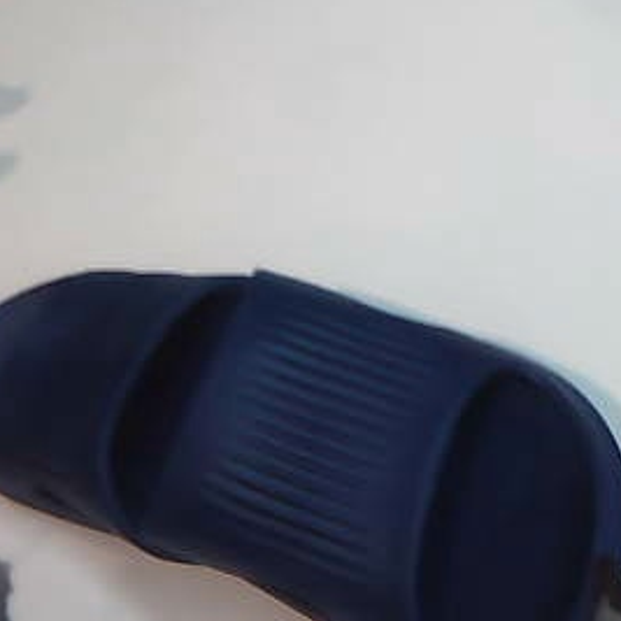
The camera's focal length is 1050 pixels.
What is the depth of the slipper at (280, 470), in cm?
35.0
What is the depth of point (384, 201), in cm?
50.8
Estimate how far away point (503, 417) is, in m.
0.359
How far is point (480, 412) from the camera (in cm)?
35.8
